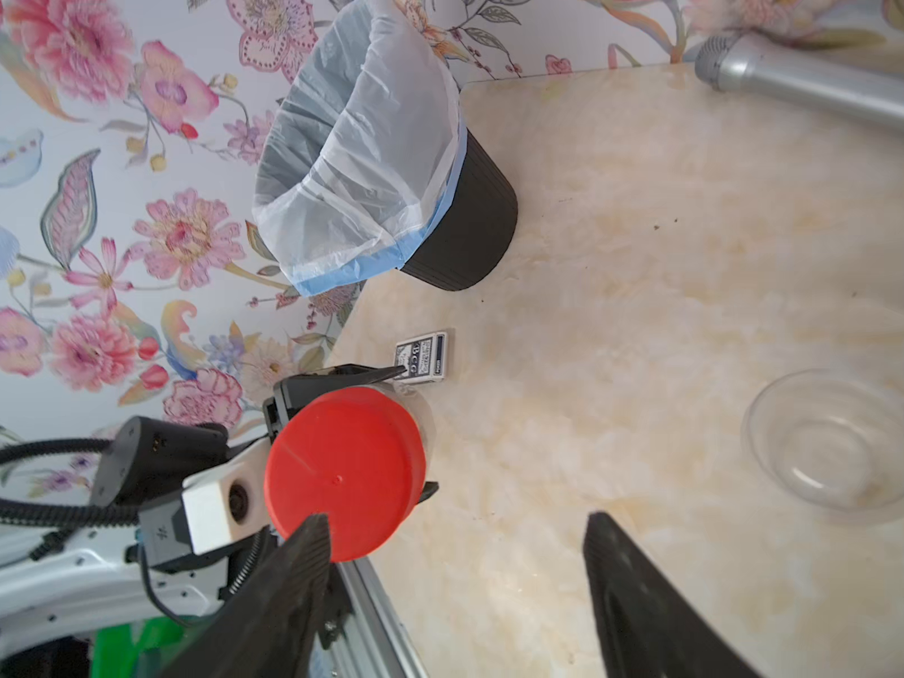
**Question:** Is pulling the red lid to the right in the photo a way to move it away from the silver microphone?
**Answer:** No.

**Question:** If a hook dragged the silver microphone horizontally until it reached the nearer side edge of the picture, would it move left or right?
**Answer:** Right.

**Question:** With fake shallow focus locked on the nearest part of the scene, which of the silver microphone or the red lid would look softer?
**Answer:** The silver microphone.

